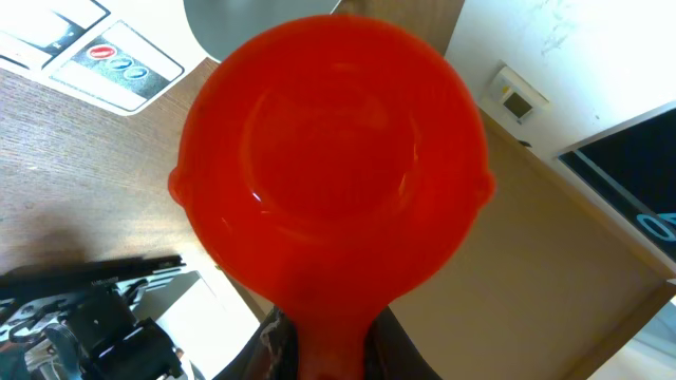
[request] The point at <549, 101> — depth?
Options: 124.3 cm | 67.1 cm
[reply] 67.1 cm
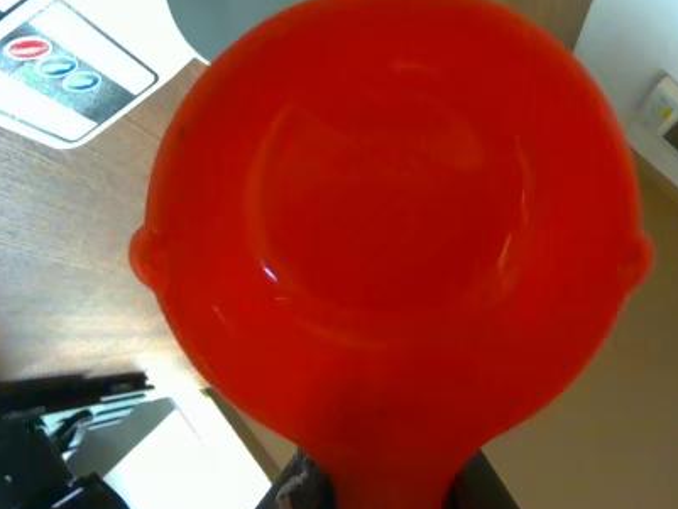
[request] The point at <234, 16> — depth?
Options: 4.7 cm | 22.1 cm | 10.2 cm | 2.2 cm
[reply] 22.1 cm
